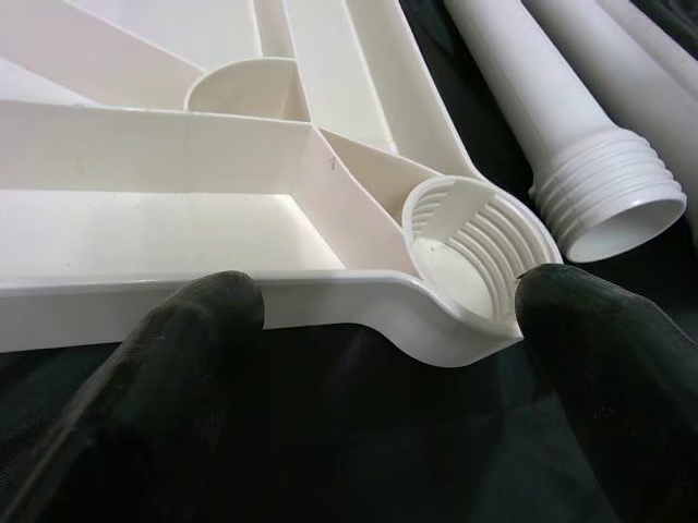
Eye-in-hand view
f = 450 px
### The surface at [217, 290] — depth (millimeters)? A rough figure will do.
~82 mm

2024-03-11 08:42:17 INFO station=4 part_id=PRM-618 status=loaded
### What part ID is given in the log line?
The part ID in the log line is PRM-618.

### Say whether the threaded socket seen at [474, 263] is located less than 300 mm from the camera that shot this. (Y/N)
Y

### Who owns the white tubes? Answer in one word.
Unknown

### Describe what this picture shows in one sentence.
Two black gripper fingers are positioned at a white plastic tray-like part with a ridged round corner socket, with white tubes lying beside it on a dark surface.

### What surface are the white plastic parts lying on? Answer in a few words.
On a dark surface.

